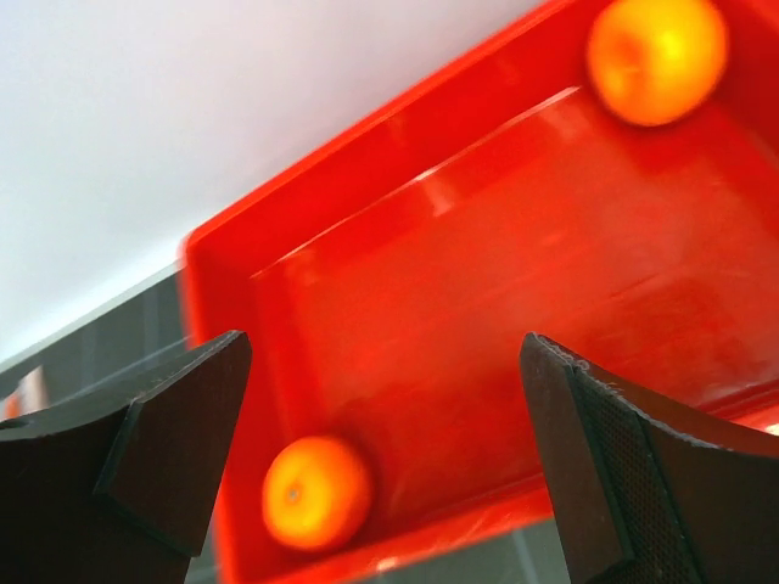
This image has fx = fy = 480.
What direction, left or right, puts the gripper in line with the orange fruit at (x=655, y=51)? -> right
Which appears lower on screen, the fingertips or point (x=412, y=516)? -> point (x=412, y=516)
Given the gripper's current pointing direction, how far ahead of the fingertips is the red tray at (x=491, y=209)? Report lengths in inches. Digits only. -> 8.2
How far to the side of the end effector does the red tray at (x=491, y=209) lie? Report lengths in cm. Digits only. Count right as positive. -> 8.0
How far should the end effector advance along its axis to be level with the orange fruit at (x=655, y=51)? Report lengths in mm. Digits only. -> 210
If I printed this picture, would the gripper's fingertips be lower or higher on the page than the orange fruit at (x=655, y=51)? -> lower
